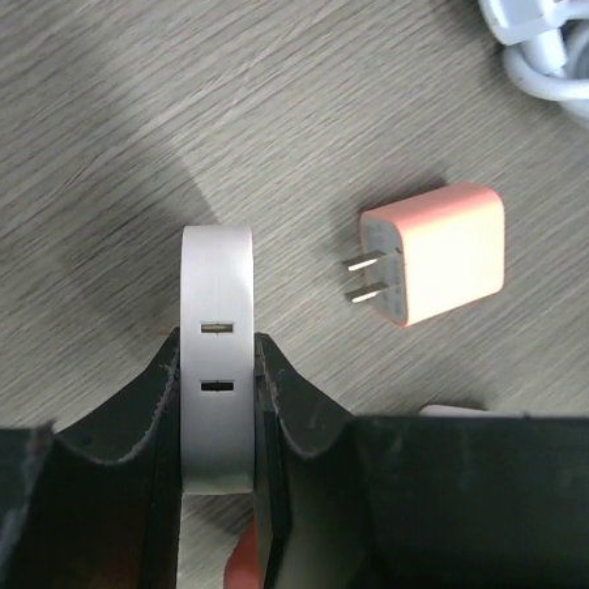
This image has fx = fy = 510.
Q: For the plug at (431, 259), is its width over 8.9 centimetres? Return a boolean.
A: false
Q: What distance separates the plug at (431, 259) from the camera? I need it in cm. Just the number.
A: 17.3
